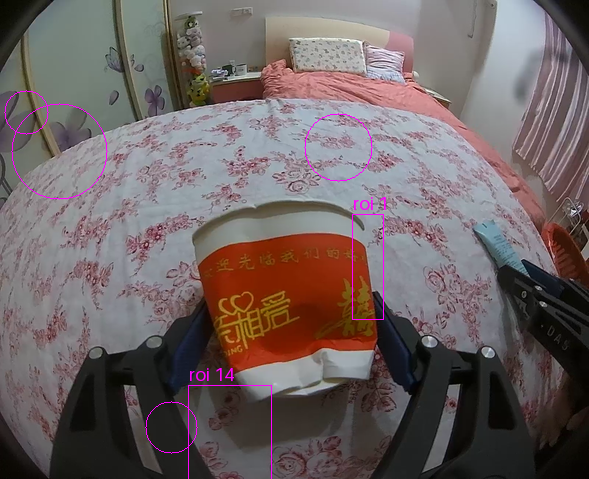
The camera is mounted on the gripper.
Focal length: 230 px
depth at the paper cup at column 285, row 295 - 86 millimetres
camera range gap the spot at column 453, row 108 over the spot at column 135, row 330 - 1931 millimetres
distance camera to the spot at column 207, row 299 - 89 millimetres
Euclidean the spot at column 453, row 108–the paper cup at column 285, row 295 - 3353 millimetres
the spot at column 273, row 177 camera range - 189 millimetres
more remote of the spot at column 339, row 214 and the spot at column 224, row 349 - The spot at column 339, row 214
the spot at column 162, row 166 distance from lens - 203 millimetres
